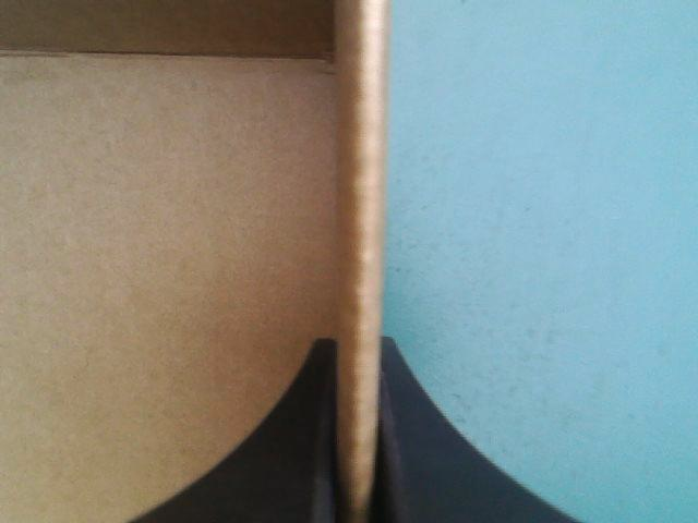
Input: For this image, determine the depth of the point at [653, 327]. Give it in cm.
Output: 29.7 cm
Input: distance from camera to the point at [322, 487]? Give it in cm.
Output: 6.7 cm
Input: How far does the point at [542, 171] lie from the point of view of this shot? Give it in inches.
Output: 11.9 in
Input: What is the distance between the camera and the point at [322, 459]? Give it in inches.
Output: 2.9 in
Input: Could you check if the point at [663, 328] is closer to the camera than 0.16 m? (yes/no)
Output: No
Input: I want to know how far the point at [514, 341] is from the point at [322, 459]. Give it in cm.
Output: 24.4 cm
